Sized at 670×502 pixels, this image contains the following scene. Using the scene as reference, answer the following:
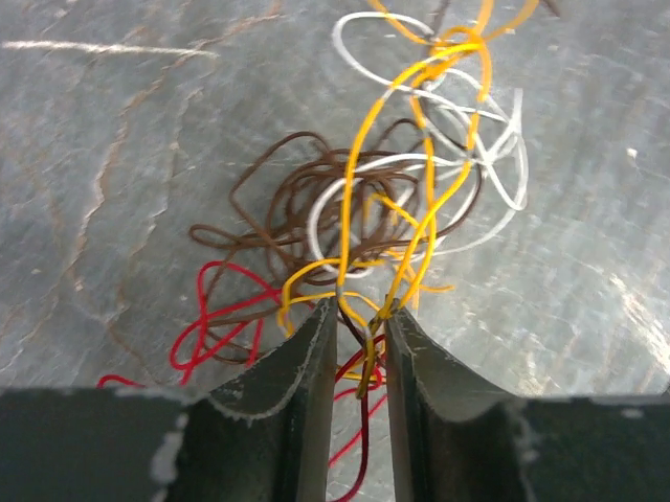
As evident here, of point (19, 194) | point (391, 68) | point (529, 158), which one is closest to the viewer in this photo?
point (19, 194)

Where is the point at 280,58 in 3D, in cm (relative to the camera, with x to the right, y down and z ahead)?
(-2.2, -7.9, 18.6)

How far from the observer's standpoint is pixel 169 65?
0.176 metres

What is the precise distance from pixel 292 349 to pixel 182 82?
12.6 centimetres

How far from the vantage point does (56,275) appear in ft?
0.562

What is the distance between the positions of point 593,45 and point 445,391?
0.230 m

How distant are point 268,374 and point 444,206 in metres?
0.145

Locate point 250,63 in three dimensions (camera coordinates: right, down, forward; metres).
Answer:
(-0.034, -0.075, 0.183)

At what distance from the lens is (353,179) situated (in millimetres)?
191

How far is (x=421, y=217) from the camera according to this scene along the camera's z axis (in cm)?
20.6

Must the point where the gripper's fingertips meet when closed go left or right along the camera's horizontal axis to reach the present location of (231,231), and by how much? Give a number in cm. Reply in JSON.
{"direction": "left", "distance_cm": 5.0}

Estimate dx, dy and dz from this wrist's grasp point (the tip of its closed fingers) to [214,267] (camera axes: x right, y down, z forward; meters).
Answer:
(-0.056, -0.013, 0.036)

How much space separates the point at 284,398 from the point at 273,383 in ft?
0.034

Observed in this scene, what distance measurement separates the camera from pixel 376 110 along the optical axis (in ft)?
0.635

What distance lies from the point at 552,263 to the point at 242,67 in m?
0.175

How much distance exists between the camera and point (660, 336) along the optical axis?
24.9 cm

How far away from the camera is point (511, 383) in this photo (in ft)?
0.736

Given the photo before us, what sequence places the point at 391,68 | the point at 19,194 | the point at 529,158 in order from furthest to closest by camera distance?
the point at 529,158 > the point at 391,68 > the point at 19,194

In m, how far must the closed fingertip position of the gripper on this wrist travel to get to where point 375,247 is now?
0.051

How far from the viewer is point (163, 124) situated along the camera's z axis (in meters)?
0.177

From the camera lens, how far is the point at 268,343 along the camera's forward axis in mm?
192

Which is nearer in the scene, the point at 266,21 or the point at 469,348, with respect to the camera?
the point at 266,21

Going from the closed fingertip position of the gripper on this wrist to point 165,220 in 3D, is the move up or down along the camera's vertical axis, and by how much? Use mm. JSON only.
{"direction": "up", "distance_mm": 32}

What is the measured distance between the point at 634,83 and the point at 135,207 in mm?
257

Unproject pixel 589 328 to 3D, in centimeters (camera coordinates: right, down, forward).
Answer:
(13.9, 4.3, 23.5)

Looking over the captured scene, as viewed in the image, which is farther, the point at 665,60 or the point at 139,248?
the point at 665,60

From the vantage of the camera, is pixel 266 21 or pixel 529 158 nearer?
pixel 266 21
